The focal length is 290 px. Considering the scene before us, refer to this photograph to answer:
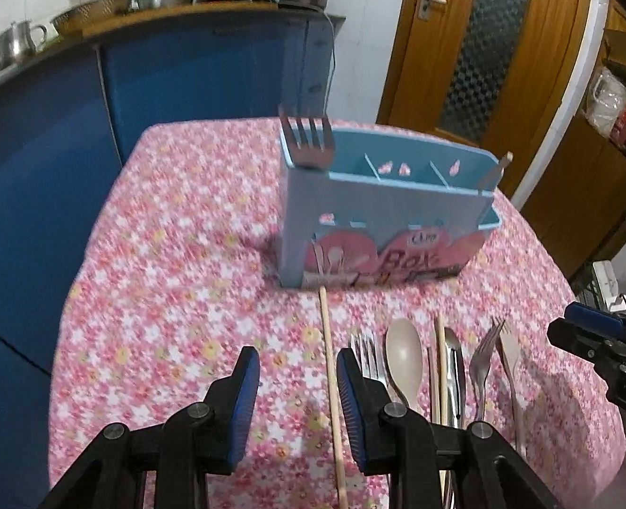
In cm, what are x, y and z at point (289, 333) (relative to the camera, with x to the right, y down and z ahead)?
(-1.6, 5.5, 19.8)

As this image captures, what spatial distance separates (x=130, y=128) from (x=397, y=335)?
1.784 feet

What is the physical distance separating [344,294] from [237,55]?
717 millimetres

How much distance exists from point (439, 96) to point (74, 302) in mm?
1519

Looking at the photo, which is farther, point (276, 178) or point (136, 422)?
point (276, 178)

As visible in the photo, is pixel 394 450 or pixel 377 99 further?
pixel 377 99

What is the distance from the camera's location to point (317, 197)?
0.16 meters

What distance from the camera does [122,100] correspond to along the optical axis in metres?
0.38

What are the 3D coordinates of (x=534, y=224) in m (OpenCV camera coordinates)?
(1.086, -0.180, 1.117)

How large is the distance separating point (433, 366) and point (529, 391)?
11.1cm

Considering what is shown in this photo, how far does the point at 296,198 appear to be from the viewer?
167mm

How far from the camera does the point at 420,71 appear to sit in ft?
3.64

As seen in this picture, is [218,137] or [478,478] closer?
[478,478]

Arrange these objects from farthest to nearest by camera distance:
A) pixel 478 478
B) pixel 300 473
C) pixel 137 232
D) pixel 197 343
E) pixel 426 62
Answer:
pixel 426 62 → pixel 137 232 → pixel 197 343 → pixel 300 473 → pixel 478 478

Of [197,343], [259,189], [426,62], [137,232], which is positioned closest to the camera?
[197,343]

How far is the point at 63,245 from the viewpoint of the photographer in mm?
359

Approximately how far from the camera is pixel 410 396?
0.17 meters

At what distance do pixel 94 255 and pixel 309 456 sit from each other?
0.24 meters

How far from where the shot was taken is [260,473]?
0.435ft

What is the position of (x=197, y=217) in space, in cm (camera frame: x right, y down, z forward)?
(-11.0, -3.7, 26.3)

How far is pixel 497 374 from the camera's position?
193 millimetres

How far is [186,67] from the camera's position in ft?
1.57

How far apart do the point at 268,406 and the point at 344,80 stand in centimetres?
153.5
